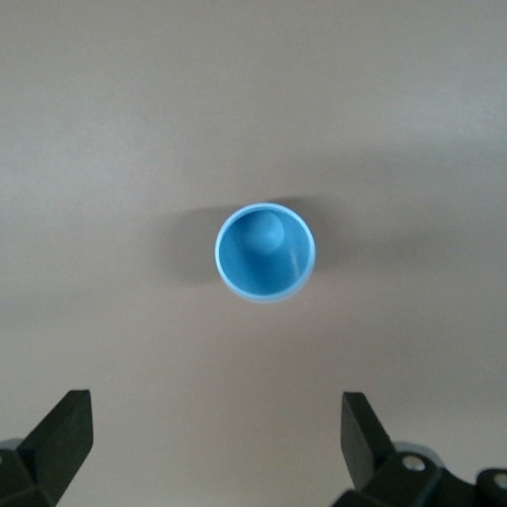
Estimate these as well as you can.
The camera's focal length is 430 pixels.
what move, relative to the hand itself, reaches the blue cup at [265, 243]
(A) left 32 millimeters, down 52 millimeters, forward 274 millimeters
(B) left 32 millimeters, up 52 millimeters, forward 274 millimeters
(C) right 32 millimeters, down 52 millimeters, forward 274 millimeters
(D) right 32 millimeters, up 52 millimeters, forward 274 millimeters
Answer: D
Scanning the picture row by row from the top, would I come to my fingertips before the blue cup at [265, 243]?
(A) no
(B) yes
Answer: A
